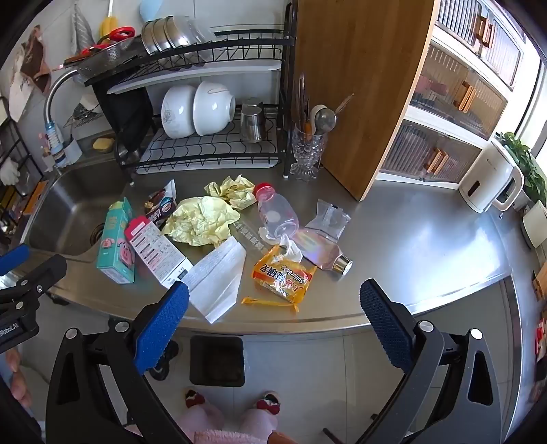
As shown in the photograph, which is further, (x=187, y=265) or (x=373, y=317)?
(x=187, y=265)

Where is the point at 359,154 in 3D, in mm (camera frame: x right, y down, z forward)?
(174, -139, 381)

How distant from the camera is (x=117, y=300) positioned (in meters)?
0.297

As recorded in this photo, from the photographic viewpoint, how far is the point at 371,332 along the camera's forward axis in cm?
98.3

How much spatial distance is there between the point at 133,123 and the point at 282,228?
1.605 feet

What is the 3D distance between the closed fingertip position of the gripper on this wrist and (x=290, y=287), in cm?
18.6

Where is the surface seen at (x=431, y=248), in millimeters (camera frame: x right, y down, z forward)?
(373, 57, 388)

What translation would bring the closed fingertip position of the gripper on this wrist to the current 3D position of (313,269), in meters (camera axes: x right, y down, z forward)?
(0.063, 0.036, 0.194)

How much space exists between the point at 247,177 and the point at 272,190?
0.093 m

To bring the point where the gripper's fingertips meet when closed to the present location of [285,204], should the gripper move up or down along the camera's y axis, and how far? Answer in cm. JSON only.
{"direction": "up", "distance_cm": 7.0}

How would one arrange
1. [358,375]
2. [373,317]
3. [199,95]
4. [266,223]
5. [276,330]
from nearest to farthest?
[373,317] < [276,330] < [266,223] < [199,95] < [358,375]

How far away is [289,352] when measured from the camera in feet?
3.063

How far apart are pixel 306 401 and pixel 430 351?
1.145 m

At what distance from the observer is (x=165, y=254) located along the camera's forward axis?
299mm

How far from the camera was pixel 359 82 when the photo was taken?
0.953 feet

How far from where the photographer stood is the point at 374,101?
28.6 centimetres

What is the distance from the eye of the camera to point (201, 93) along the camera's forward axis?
39.5cm

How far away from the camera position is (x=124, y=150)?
1.404ft

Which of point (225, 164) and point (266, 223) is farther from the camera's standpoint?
point (225, 164)

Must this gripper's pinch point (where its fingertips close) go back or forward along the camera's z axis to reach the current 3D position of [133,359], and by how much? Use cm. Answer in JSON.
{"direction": "back", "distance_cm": 8.3}

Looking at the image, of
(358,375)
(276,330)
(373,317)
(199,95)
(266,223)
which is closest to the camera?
(373,317)

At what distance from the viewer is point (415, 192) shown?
0.482m

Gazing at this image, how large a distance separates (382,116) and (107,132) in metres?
0.865

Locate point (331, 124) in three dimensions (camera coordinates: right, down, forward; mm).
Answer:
(100, -170, 322)

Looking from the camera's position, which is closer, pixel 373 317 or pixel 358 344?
pixel 373 317

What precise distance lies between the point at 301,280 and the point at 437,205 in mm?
478

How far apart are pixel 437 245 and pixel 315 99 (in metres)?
0.451
